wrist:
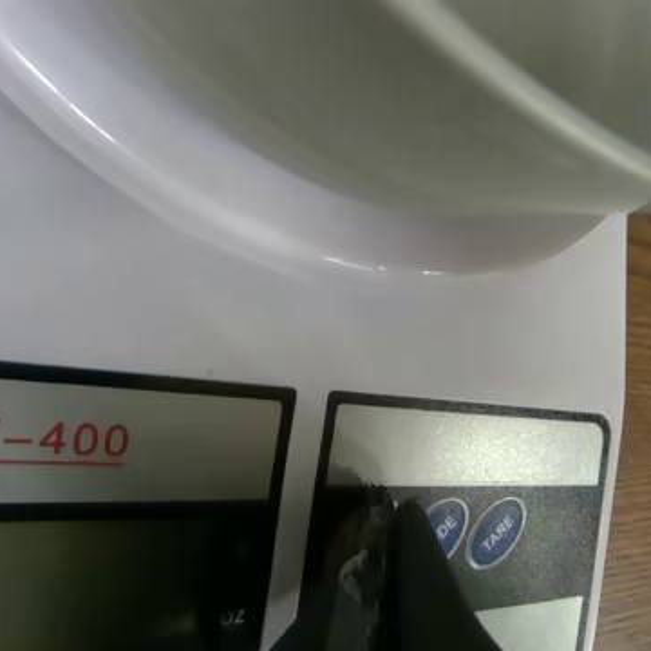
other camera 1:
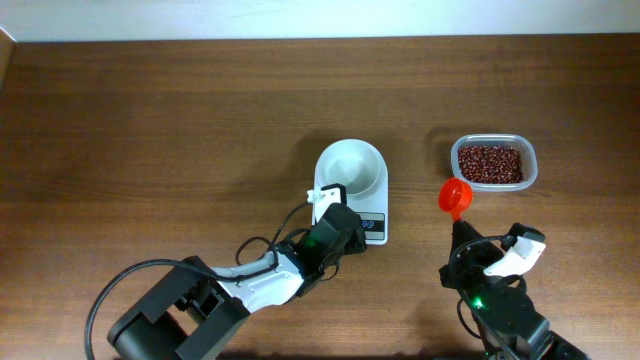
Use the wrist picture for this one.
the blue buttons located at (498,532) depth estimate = 5 inches
